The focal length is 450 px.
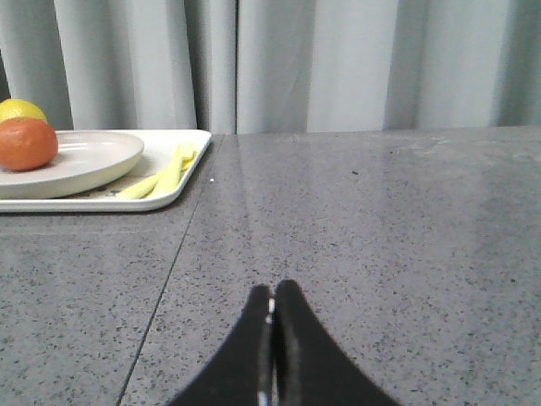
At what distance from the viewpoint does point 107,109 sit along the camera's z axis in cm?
71.1

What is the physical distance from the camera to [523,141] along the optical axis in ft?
2.046

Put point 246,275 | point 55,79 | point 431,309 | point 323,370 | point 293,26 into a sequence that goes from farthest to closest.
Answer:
point 55,79 > point 293,26 > point 246,275 > point 431,309 > point 323,370

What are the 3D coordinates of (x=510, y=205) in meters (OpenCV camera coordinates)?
(0.222, 0.002, 0.425)

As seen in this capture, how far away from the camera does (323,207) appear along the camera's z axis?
432 millimetres

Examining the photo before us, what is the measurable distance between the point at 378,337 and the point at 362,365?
0.026m

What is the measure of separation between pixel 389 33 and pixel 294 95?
6.30 inches

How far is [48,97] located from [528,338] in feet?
2.382

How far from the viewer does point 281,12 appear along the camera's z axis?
0.632m

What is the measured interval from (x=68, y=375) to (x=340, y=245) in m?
0.210

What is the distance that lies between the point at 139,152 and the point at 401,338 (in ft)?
1.172

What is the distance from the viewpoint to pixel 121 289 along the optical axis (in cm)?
31.3

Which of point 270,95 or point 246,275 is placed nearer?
point 246,275

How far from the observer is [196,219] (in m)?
0.415

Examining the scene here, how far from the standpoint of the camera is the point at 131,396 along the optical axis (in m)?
0.228

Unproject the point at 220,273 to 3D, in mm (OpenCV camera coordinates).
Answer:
(-36, 50, 328)

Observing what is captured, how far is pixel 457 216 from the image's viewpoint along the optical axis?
1.335 feet

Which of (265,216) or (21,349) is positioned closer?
(21,349)

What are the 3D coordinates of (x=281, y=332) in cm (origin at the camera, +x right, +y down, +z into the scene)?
(0.2, 2.5, 8.9)

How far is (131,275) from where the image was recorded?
12.96 inches

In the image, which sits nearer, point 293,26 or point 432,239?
point 432,239

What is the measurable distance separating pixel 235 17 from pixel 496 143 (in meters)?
0.396

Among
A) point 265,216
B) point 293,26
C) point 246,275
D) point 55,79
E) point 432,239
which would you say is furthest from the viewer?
point 55,79
